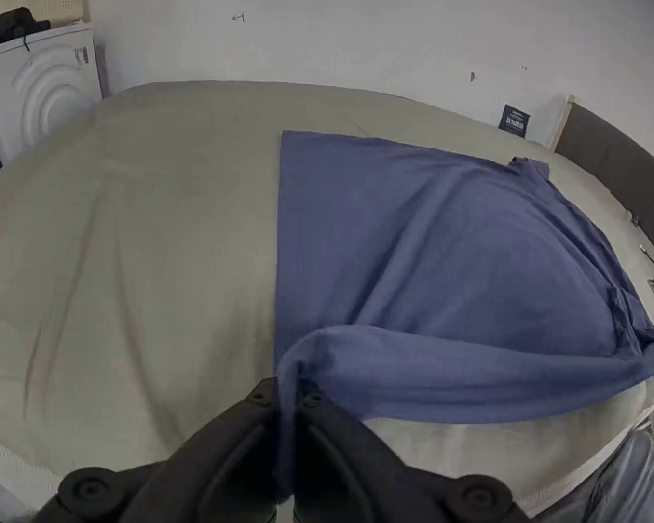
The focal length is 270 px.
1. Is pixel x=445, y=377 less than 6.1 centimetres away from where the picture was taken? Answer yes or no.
no
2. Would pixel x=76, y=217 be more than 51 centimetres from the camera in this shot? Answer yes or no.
no
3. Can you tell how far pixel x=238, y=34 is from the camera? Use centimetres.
77.5 centimetres
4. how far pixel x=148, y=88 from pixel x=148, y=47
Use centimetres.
25.6 centimetres
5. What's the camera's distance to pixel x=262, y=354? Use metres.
0.164 metres
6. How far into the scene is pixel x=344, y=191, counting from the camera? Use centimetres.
29.8 centimetres
